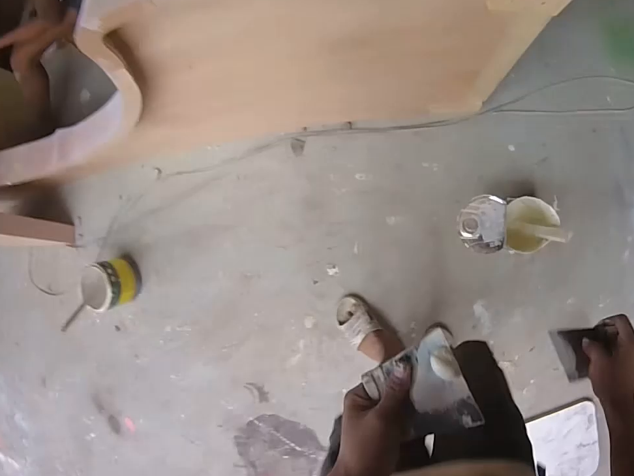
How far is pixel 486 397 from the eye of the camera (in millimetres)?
613

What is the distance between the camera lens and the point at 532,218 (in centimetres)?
97.3

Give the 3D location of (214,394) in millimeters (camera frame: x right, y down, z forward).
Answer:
(-391, 531, 1321)

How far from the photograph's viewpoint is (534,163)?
1114 mm

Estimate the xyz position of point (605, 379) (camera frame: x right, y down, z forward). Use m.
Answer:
(0.339, 0.175, 0.370)

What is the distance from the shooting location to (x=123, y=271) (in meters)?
1.359

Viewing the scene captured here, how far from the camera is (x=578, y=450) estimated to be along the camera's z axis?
1.056m

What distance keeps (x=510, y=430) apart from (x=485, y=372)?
125mm

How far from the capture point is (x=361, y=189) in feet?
3.964

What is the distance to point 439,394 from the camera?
0.375 meters

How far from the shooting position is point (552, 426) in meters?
1.042

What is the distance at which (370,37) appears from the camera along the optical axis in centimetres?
71.7

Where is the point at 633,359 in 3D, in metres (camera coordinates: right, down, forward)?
(0.382, 0.153, 0.365)

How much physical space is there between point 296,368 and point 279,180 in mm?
592

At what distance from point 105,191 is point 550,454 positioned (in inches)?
72.66

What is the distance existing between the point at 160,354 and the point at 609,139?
1739mm
